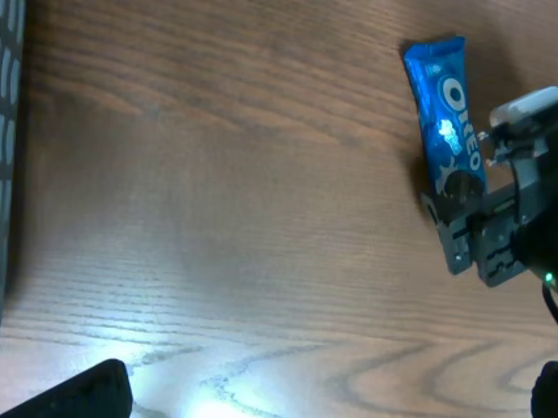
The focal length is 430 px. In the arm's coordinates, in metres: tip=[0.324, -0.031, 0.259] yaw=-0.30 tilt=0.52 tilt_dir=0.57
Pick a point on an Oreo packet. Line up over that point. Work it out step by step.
Oreo packet: pixel (434, 59)
Where the gripper would land: (213, 254)
Offset right in the picture ≈ 0.188 m
Offset up in the picture ≈ 0.170 m
Picture right, in the arm's axes = (cos(yaw), sin(yaw)) = (cos(-0.30), sin(-0.30)) = (0.955, -0.296)
Picture up, in the arm's axes = (-sin(yaw), cos(yaw)) = (0.296, 0.955)
Move = offset right × picture right + offset up × picture up = 0.188 × (0.955, -0.296) + 0.170 × (0.296, 0.955) = (0.230, 0.107) m
New position = tip + move = (0.324, -0.031) + (0.230, 0.107) = (0.554, 0.076) m
Distance to move = √(0.230² + 0.107²) = 0.254 m
Already lined up (within 0.02 m)? 0.254 ≥ 0.02, so no
